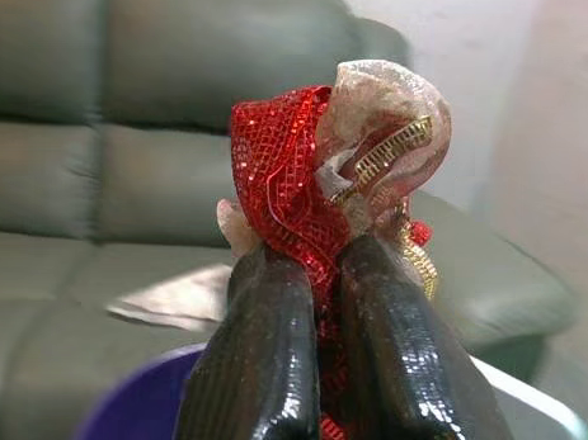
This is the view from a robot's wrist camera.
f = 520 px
What's the range from the camera to pixel [29, 339]? (Unit: centimetres) Answer in a sentence.
Answer:
It's 74.3 centimetres away.
What's the range from the camera to pixel [48, 249]? (Unit: centimetres) Answer in a sentence.
Answer:
It's 95.4 centimetres away.
What's the range from the camera to pixel [474, 382]? (Unit: centimetres) Answer in a sentence.
Answer:
It's 6.1 centimetres away.
What's the range from the camera to pixel [376, 72]? (Unit: centimetres) Answer in a sentence.
Answer:
It's 9.3 centimetres away.
What's the range from the camera to pixel [80, 284]? (Unit: centimetres) Answer in a sentence.
Answer:
It's 86.9 centimetres away.
What's the range from the camera to pixel [568, 301]? (Unit: centimetres) Answer in a sentence.
Answer:
It's 82.9 centimetres away.
